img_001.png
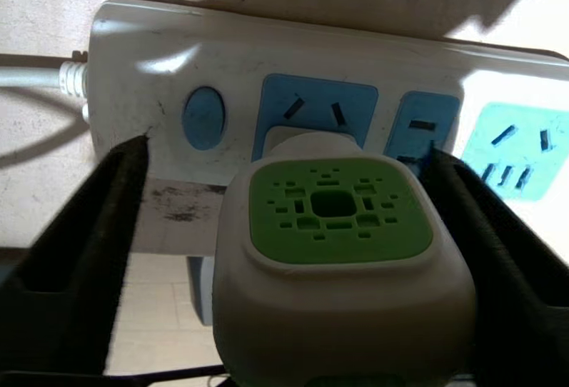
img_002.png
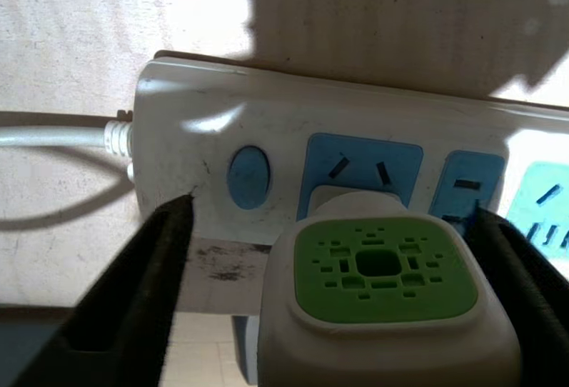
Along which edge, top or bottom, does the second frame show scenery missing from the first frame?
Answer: top
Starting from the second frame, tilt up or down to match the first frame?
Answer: down
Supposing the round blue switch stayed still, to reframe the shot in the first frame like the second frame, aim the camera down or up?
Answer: up
